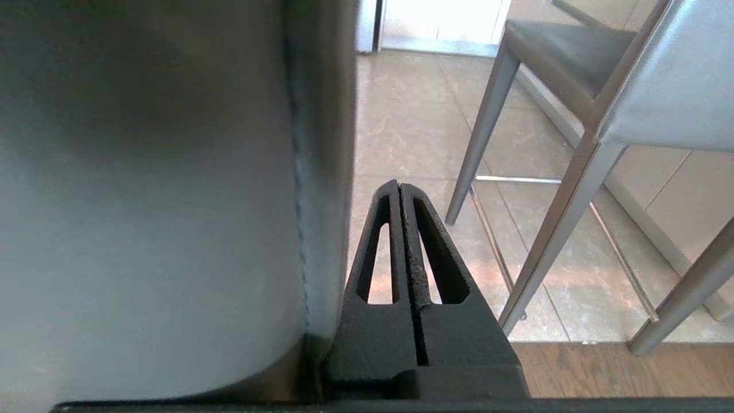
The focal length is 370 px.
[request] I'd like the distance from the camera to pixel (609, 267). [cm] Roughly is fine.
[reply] That's 109 cm.
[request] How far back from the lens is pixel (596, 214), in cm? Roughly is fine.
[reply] Somewhere near 104 cm.
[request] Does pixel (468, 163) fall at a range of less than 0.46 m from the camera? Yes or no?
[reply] No.
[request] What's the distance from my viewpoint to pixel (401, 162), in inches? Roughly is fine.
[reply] Approximately 54 in.
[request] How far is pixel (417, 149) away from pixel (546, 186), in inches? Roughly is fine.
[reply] 20 in
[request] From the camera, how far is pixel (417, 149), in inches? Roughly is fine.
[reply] 57 in or so.
